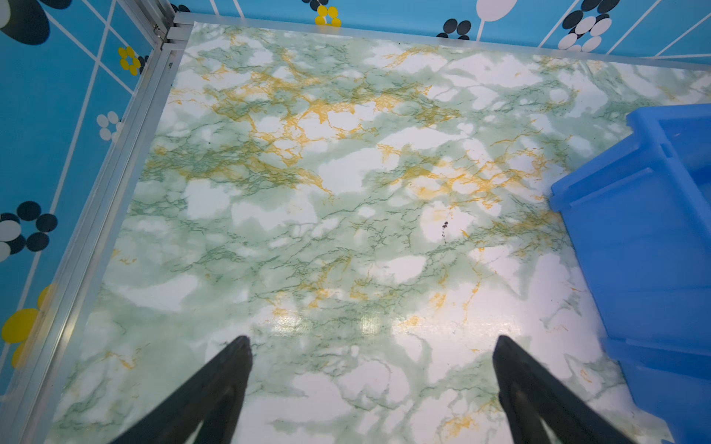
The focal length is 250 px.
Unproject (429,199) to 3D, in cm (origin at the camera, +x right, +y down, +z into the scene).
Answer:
(7.3, -1.3, 27.2)

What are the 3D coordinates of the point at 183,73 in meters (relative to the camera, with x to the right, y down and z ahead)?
(-0.215, -0.156, 0.299)

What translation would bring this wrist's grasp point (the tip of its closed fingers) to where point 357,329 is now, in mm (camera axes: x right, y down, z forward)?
(-4, 50, 132)

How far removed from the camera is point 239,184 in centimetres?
25.7

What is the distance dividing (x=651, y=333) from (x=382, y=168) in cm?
26.8

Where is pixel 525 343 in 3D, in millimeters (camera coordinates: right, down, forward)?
(155, 117, 236)

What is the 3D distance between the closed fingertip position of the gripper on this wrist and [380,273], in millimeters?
149

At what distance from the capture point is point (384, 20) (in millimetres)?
359

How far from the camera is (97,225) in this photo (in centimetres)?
25.3

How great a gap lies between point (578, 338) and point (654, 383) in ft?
0.170

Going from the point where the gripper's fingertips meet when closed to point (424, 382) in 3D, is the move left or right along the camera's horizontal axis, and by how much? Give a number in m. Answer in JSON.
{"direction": "right", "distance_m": 0.054}

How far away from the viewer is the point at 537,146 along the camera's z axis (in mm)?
308

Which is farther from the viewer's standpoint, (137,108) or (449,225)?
(137,108)

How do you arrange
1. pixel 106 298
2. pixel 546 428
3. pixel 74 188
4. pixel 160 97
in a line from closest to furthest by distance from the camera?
pixel 546 428 < pixel 106 298 < pixel 74 188 < pixel 160 97

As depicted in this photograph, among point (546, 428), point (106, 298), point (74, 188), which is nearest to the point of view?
point (546, 428)

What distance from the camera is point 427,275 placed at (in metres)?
0.247

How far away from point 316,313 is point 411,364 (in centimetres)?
9.6

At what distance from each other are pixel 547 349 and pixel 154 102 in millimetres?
502

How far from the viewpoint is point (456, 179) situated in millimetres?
282

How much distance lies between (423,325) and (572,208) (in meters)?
0.198

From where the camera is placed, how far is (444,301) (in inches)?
9.48

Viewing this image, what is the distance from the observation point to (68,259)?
0.790ft

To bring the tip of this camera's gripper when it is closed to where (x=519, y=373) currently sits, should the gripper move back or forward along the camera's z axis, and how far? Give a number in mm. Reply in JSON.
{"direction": "back", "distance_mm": 18}

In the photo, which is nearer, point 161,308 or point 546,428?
point 546,428

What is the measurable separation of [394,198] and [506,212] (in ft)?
0.410

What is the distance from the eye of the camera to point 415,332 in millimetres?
230

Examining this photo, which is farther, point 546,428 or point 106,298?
point 106,298
